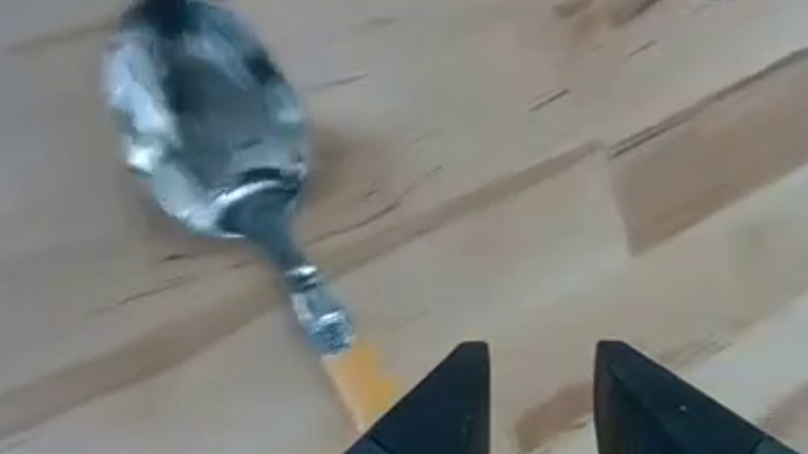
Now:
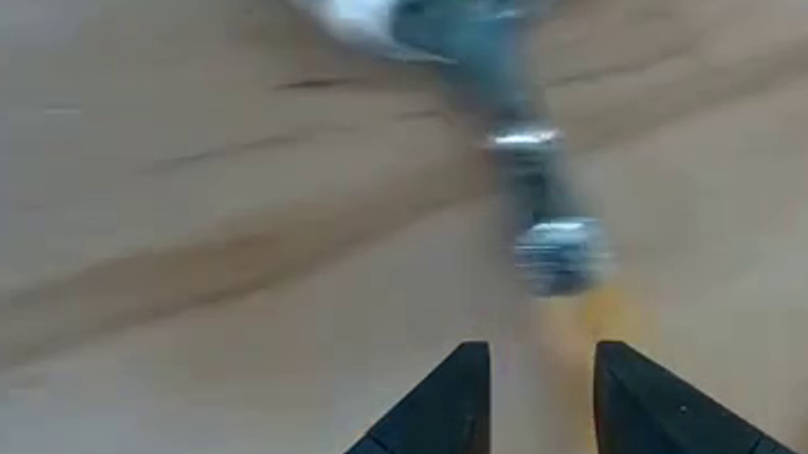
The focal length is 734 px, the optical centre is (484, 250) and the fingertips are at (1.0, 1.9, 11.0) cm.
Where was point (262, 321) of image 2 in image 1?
[157, 395]
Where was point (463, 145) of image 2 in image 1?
[266, 278]
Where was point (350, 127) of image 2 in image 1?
[199, 276]
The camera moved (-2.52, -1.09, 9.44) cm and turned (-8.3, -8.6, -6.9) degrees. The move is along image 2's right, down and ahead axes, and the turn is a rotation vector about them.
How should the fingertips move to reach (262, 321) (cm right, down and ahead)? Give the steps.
Match in image 1: (157, 395)
Lens distortion: small
Without the rotation = (157, 395) rotated by (8.3, 8.6, 6.9) degrees = (277, 251)
Disparity in y = 251 - 321 = -70 px
Pixels from centre = 251 - 250 = 1 px
Depth = (focal length * move down - pixels from centre * move ahead) / disparity = (734 * (-1.09) - 1 * 9.44) / (-70) = (-800.06 - 9.44) / (-70) = -809.5 / (-70) = 11.6 cm
Right of the camera = (x - centre x) * depth / focal length = (262 - 484) * 11.6 / 734 = -3.5 cm
Down from the camera = (y - centre y) * depth / focal length = (321 - 250) * 11.6 / 734 = 1.1 cm
From the fingertips = (right, down, depth) - fingertips = (-3.5, 1.1, 11.6) - (1.0, 1.9, 11.0) = (-4.5, -0.8, 0.6) cm
Would the fingertips close on that exact spot? maybe
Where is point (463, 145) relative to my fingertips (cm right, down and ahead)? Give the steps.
Match in image 1: (266, 278)
Lens distortion: small
Without the rotation = (266, 278) rotated by (8.3, 8.6, 6.9) degrees = (385, 153)
Disparity in x = 385 - 463 = -78 px
Pixels from centre = 385 - 484 = -99 px
Depth = (focal length * move right - pixels from centre * move ahead) / disparity = (734 * (-2.52) - (-99) * 9.44) / (-78) = (-1849.68 - (-934.56)) / (-78) = -915.12 / (-78) = 11.7 cm
Right of the camera = (x - centre x) * depth / focal length = (463 - 484) * 11.7 / 734 = -0.3 cm
Down from the camera = (y - centre y) * depth / focal length = (145 - 250) * 11.7 / 734 = -1.7 cm
From the fingertips = (right, down, depth) - fingertips = (-0.3, -1.7, 11.7) - (1.0, 1.9, 11.0) = (-1.3, -3.6, 0.7) cm
Would the fingertips close on that exact spot? no
